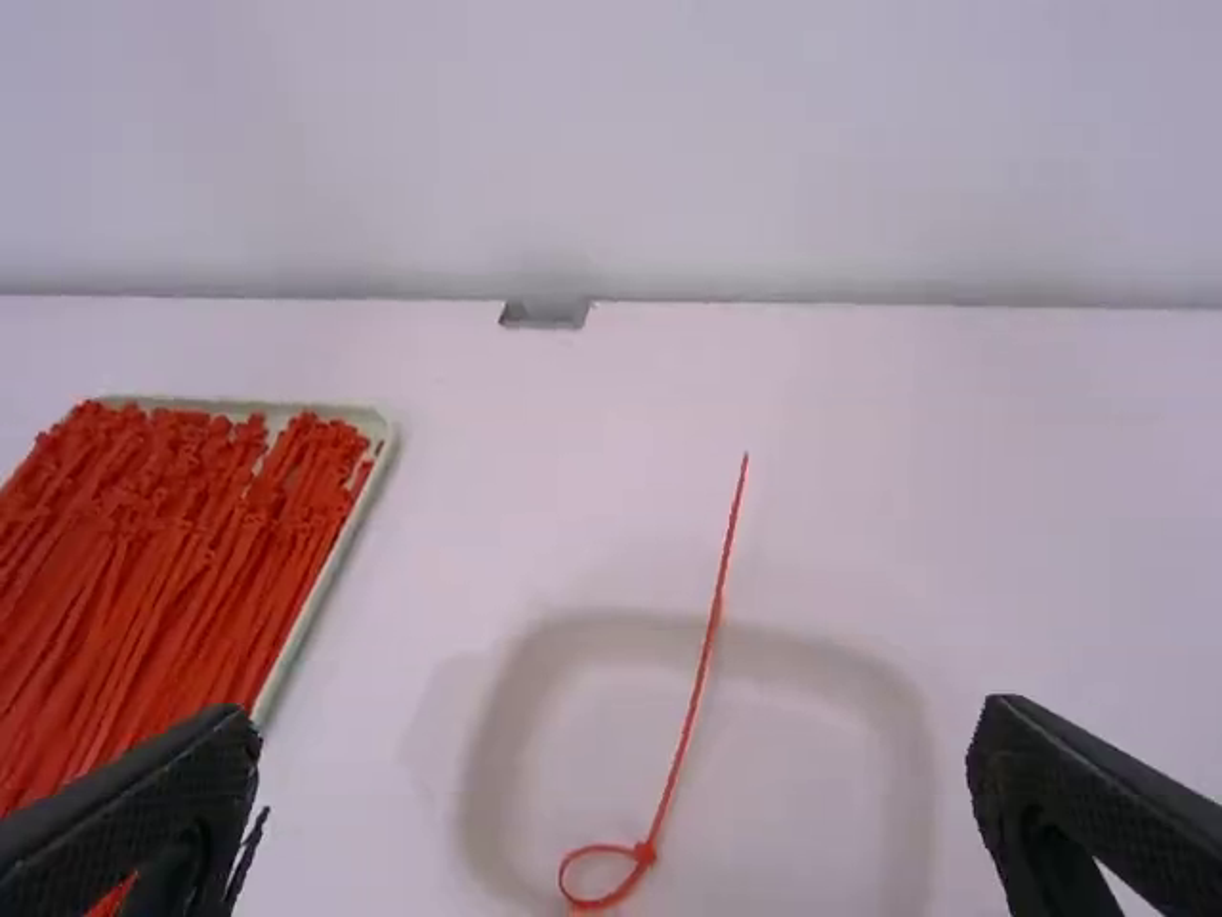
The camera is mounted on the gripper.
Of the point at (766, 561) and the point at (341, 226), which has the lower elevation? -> The point at (766, 561)
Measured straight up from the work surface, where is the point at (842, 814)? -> 0 millimeters
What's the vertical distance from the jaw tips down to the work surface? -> 240 millimeters
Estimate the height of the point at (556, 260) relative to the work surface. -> 21 millimeters
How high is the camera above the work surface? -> 334 millimeters
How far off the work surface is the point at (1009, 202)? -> 64 millimeters
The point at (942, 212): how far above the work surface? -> 58 millimeters
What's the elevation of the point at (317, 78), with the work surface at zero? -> 159 millimeters
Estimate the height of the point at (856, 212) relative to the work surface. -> 58 millimeters
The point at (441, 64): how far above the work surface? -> 163 millimeters
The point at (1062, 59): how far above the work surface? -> 147 millimeters
